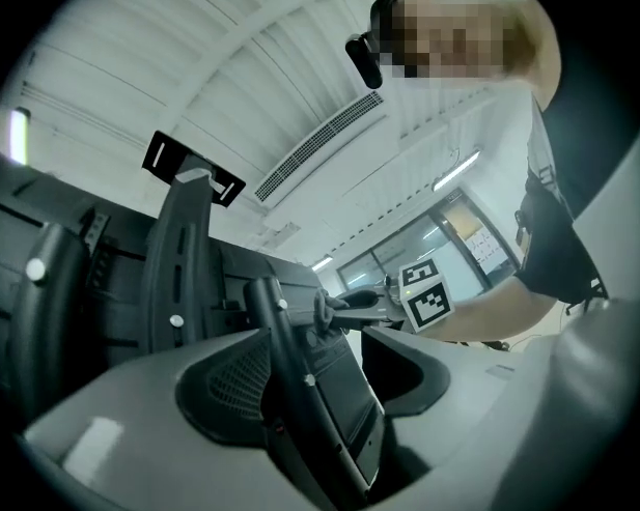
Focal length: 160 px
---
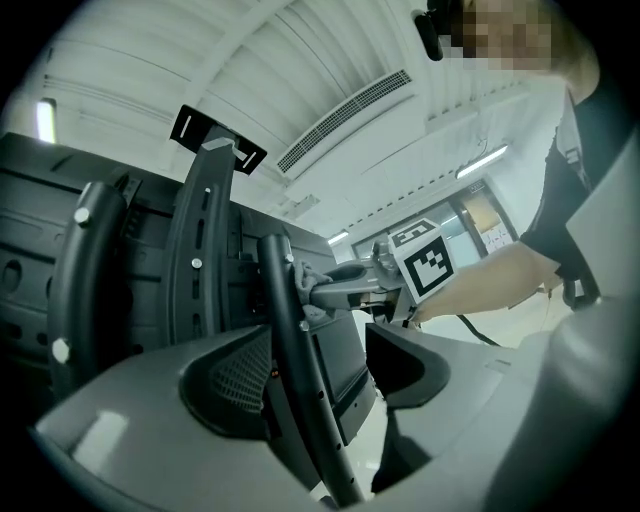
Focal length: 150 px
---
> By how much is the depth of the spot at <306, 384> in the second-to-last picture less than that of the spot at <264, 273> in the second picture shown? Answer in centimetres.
5.5
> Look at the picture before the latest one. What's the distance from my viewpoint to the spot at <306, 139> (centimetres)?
109.7
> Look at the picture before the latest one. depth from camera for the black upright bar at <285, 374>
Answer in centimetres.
14.1
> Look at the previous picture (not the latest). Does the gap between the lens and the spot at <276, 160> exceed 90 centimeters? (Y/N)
Y
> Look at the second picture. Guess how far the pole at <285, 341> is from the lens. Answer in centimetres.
16.1
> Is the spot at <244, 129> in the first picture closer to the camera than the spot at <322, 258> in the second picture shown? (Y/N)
N
